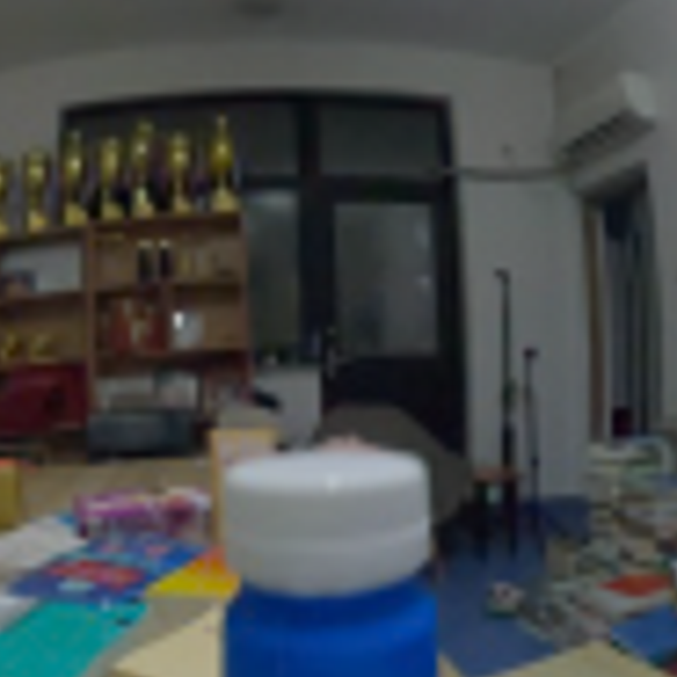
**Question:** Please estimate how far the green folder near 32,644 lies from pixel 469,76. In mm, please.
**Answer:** 4152 mm.

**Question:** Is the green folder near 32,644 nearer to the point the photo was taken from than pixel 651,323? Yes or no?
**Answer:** Yes.

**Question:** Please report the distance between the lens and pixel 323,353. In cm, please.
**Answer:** 366.6 cm.

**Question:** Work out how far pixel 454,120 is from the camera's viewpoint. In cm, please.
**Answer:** 385.7 cm.

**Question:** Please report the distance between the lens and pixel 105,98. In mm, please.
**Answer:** 3475 mm.

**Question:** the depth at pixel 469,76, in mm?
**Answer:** 3896 mm.

